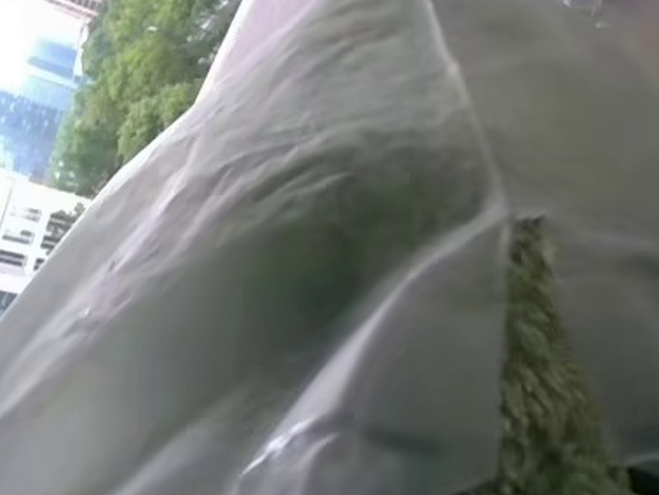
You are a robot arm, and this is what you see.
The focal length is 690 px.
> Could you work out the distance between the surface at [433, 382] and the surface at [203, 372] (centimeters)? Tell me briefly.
2.4 cm or so.
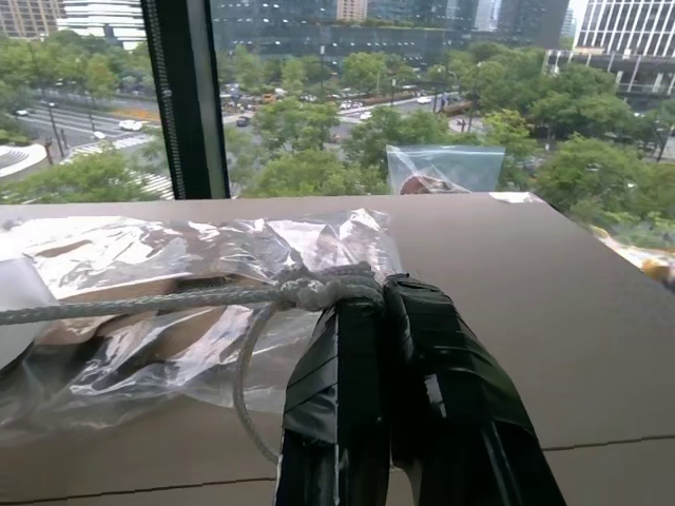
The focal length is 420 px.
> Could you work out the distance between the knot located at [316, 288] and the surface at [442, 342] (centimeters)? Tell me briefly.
2.9 cm or so.
